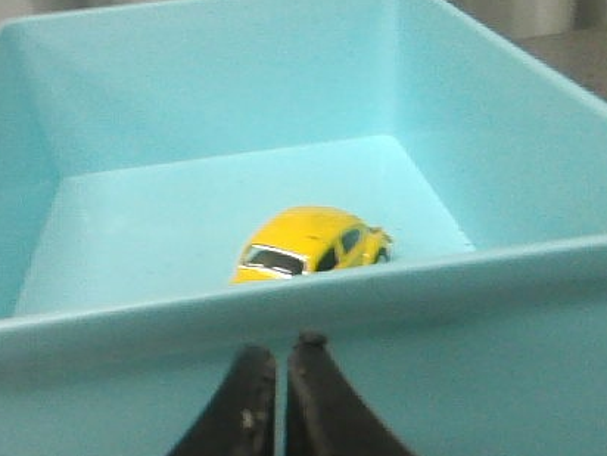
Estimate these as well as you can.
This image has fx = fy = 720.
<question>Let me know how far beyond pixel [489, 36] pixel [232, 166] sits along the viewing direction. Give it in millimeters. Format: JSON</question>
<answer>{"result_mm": 151}</answer>
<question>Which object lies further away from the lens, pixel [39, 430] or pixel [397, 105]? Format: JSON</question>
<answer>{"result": "pixel [397, 105]"}</answer>
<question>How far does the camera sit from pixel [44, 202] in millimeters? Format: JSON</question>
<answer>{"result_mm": 411}</answer>
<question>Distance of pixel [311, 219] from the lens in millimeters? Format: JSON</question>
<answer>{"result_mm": 289}</answer>
